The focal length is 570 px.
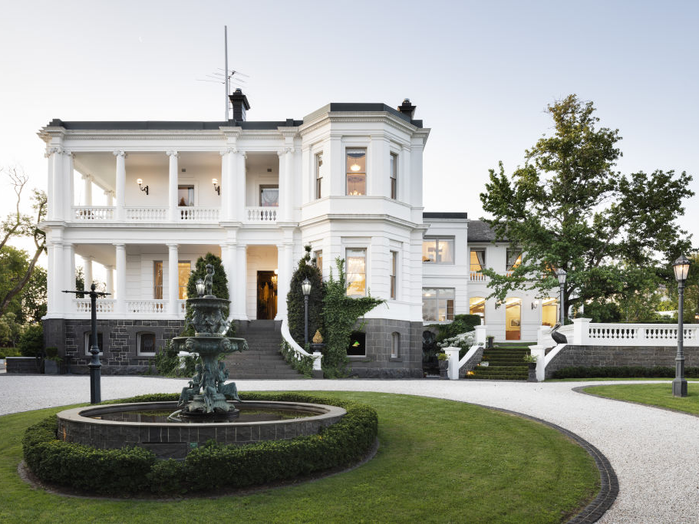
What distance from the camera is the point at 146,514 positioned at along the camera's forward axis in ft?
20.6

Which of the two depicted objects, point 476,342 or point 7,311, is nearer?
point 476,342

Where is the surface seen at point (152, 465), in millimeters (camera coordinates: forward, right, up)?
(6864, -2388, -2462)

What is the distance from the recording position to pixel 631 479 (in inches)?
314

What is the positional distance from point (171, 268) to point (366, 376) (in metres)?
10.1

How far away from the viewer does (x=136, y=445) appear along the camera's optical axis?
7.46 metres

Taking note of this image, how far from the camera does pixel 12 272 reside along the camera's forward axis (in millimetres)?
35588

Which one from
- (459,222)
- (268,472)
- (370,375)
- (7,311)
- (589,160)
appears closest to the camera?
(268,472)

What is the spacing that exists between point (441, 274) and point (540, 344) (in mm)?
10907

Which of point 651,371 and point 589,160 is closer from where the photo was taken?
point 651,371

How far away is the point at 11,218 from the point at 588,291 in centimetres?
3215

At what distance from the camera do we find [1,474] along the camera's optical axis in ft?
26.4

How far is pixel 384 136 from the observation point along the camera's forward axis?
23648mm

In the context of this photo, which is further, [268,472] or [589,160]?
[589,160]

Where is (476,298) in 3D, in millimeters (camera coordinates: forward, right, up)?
(36789, 8245, -2384)

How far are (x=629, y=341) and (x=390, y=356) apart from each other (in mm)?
9659

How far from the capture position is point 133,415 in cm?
1000

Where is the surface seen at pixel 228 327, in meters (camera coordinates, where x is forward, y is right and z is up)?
(9.42, -2.01, -1.08)

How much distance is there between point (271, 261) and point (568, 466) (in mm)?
19996

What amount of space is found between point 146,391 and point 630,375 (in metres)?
18.2

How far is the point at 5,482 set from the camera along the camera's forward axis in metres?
7.61

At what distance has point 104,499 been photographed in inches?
268

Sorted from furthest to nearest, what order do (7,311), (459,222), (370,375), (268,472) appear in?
(7,311) → (459,222) → (370,375) → (268,472)
